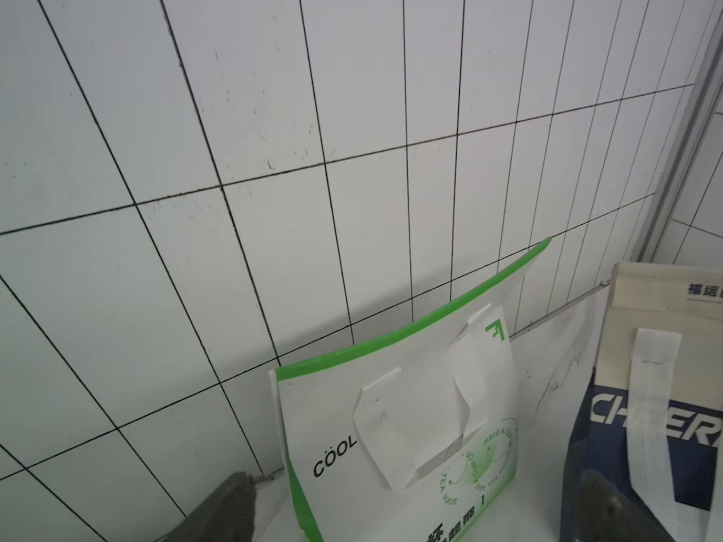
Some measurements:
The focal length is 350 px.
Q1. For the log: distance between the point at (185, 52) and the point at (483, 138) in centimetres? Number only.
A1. 25.7

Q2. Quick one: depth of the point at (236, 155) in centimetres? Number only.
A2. 26.8

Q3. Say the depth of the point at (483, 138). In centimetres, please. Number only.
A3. 35.1

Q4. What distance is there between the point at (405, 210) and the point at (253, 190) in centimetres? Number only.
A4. 14.2

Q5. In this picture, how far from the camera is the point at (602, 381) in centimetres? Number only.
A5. 22.4

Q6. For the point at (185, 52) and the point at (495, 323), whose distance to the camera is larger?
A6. point at (495, 323)

